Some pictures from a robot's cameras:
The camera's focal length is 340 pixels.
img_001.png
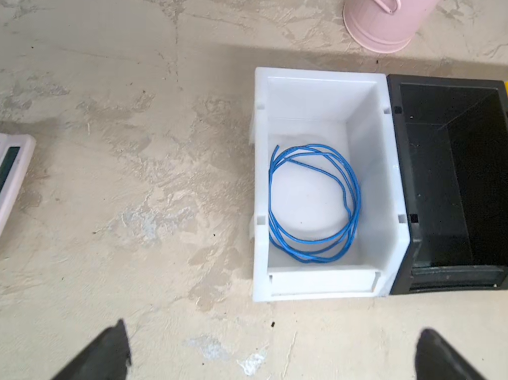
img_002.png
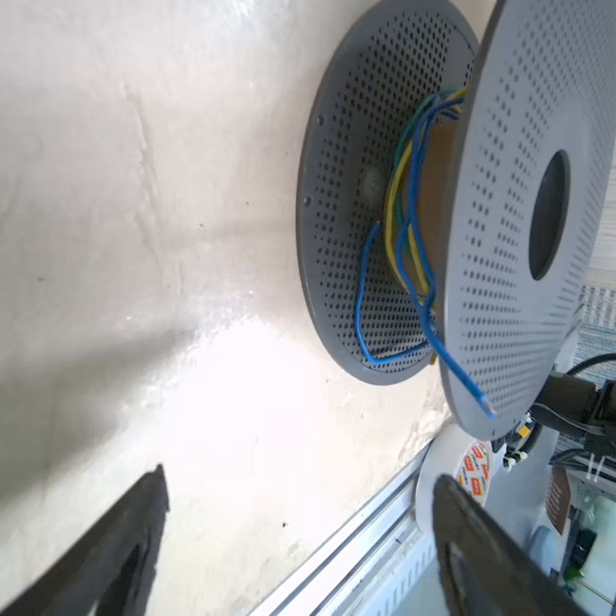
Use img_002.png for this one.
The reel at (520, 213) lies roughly 121 millimeters from the fingertips.
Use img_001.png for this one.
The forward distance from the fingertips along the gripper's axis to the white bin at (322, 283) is 148 millimeters.
